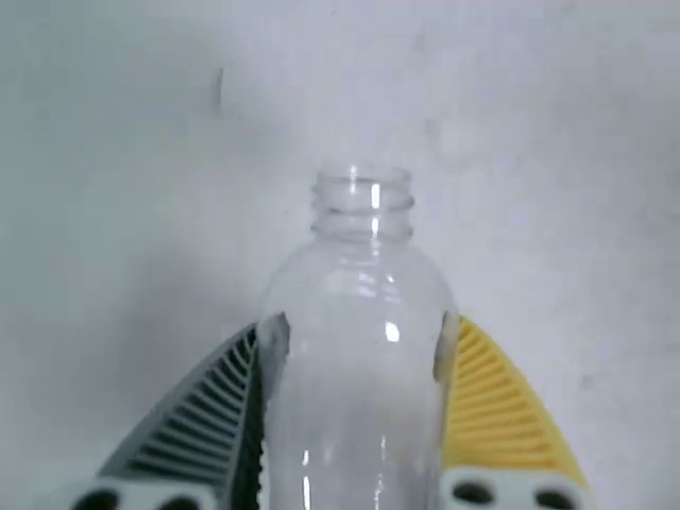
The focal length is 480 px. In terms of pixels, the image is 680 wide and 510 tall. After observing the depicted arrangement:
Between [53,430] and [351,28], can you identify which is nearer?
[351,28]

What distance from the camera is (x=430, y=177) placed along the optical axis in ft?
0.637

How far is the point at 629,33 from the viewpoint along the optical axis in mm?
175

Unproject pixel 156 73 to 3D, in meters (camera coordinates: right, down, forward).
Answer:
(-0.077, -0.076, 0.199)

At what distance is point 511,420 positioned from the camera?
0.110 m

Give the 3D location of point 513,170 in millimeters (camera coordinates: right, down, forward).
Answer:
(68, -34, 190)

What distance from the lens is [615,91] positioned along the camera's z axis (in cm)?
18.0

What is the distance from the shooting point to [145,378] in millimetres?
229

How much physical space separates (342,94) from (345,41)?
19mm

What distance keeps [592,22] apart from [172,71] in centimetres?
16.3

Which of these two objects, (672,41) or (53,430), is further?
(53,430)

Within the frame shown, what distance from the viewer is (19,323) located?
232mm

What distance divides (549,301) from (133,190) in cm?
18.4

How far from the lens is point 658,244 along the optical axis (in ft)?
0.621

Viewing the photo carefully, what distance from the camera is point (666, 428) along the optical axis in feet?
0.671

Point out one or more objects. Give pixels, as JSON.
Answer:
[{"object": "clear open-necked bottle", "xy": [355, 266]}]

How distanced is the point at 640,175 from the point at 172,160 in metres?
0.188

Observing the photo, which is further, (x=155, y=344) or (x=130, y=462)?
(x=155, y=344)
